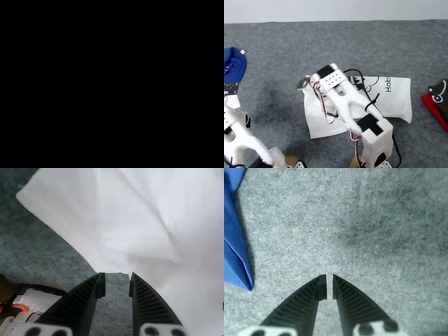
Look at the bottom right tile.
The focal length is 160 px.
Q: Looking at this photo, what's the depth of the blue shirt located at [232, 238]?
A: 0.148 m
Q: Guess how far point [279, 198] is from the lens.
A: 0.147 m
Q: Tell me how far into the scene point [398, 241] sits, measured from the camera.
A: 0.143 m
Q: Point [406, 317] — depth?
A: 0.159 m
